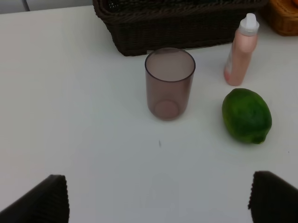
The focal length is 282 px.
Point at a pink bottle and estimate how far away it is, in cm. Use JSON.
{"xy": [241, 51], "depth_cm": 44.8}
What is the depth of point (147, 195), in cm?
38.5
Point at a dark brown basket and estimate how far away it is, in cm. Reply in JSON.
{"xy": [186, 32], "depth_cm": 52.8}
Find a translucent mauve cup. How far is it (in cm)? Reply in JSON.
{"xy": [170, 83], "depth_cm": 39.1}
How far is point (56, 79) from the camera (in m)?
0.528
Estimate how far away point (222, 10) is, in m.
0.484
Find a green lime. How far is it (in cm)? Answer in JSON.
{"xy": [246, 116], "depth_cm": 40.3}
